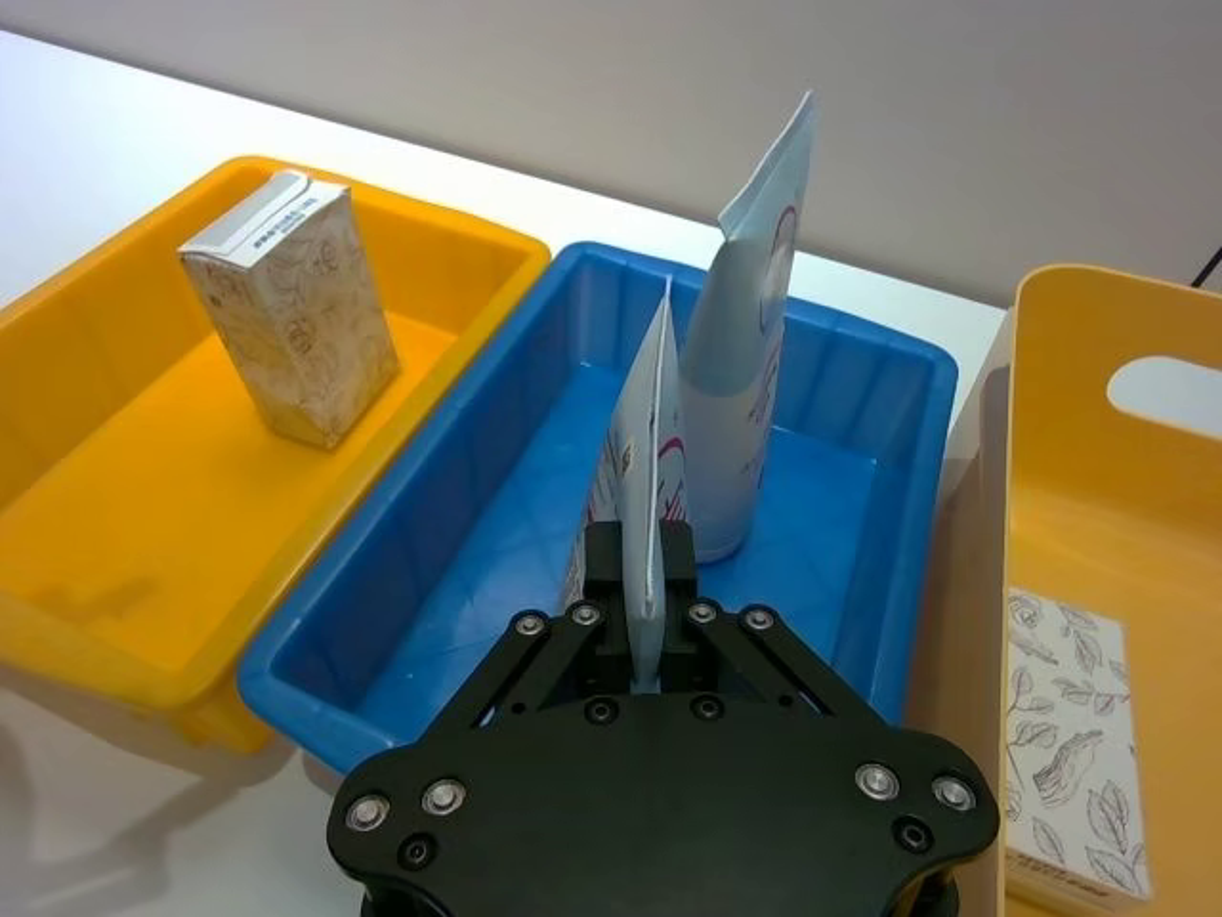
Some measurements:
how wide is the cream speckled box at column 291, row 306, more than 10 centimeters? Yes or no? No.
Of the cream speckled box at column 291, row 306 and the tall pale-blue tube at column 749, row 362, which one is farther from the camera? The cream speckled box is deeper.
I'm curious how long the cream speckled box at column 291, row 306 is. Probably 10.6 centimeters.
